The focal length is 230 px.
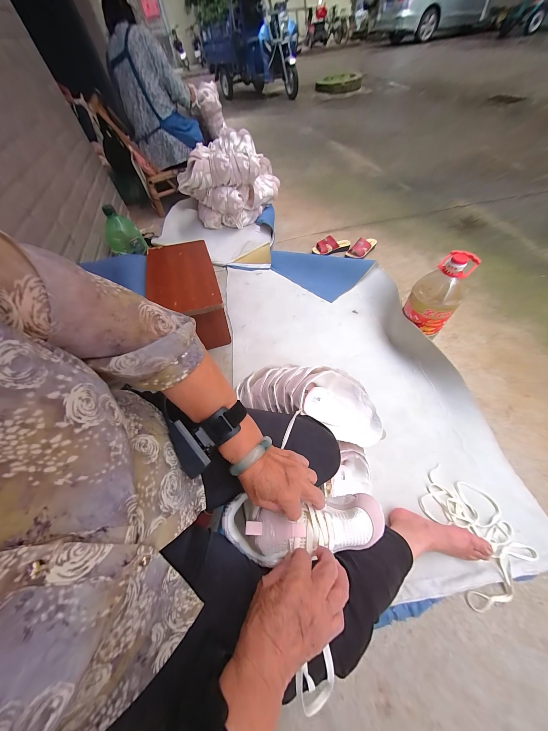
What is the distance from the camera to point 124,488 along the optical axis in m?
0.183

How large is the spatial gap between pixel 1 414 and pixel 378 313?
3.554 ft

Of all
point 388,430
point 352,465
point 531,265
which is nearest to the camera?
point 352,465

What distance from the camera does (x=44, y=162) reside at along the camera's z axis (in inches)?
33.68

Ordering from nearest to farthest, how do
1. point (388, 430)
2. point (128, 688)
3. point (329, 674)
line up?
point (128, 688) → point (329, 674) → point (388, 430)

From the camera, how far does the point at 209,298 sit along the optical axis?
2.513 ft

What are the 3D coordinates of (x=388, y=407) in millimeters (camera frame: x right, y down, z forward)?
(393, 142, 796)

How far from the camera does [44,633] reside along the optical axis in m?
0.135

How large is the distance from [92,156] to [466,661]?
2300 millimetres

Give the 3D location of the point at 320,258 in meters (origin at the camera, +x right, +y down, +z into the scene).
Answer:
(0.240, -0.551, 1.201)

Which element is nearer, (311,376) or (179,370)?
(179,370)

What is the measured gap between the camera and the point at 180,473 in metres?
0.285

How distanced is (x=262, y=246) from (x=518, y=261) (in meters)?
1.326

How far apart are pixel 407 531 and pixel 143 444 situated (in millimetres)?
607

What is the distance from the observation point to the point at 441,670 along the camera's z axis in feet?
1.538

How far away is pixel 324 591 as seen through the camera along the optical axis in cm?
24.7

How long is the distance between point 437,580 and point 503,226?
183.5 cm

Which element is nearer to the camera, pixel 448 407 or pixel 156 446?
pixel 156 446

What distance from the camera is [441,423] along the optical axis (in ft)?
2.436

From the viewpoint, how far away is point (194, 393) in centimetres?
27.6

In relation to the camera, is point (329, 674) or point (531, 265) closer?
point (329, 674)

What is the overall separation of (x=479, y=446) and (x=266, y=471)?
29.30 inches

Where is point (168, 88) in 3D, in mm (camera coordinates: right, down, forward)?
(-556, -1464, 1232)
